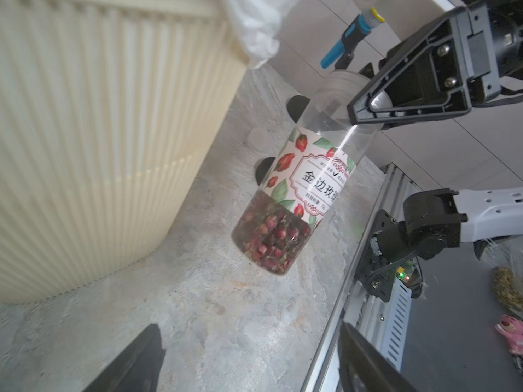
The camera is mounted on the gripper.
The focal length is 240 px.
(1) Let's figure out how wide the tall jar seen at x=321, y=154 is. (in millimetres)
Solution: 62 millimetres.
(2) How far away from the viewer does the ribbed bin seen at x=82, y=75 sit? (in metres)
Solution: 0.075 metres.
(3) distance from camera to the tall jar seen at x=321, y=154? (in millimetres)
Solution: 199 millimetres.
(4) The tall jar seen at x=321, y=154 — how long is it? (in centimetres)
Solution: 18.0 centimetres.
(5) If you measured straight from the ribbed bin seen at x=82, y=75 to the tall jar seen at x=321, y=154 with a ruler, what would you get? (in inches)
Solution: 6.6 inches.
